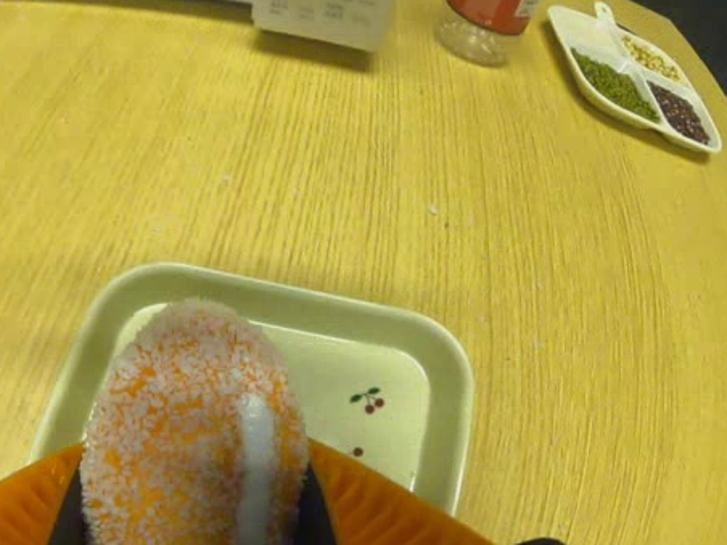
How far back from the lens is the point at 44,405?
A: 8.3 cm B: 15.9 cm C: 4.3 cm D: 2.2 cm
B

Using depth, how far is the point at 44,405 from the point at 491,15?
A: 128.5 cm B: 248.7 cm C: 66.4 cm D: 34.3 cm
D

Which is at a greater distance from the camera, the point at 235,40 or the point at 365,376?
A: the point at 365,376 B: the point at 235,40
B

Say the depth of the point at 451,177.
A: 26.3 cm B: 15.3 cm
A

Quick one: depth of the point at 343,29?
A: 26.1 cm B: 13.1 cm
A

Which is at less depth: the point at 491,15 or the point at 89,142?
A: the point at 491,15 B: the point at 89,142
B

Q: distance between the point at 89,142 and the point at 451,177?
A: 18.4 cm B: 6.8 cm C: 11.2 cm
A

